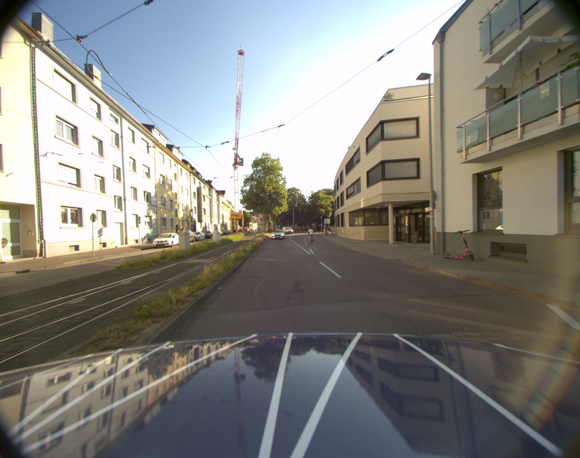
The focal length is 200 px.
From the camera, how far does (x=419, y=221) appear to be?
53.6ft

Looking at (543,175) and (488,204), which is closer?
(543,175)

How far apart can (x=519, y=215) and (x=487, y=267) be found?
1.93m

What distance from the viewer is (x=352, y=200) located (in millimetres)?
23449

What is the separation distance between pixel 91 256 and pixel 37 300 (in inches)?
450

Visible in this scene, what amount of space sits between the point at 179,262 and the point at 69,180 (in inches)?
468

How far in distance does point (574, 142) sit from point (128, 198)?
1131 inches

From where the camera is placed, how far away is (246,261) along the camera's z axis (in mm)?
10761

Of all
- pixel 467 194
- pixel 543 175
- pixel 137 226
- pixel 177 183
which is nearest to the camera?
pixel 543 175

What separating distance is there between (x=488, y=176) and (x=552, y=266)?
12.0ft

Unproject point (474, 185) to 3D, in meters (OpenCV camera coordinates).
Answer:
(7.29, -1.83, 8.12)

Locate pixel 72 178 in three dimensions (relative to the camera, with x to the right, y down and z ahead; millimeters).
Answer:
(-15919, -3854, 14836)

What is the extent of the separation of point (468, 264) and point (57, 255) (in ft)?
73.5

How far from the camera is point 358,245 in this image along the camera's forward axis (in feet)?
50.9

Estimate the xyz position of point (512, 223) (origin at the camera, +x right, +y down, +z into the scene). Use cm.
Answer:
(738, -24, 678)

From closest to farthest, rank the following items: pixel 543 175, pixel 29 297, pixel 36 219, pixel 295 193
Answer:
pixel 29 297 → pixel 543 175 → pixel 36 219 → pixel 295 193

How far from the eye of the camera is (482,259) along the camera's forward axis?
7.78m

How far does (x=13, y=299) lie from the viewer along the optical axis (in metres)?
5.19

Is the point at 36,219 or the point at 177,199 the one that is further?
the point at 177,199

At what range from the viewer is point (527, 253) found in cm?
646

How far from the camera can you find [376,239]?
19932mm

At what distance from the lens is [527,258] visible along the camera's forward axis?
6.42m
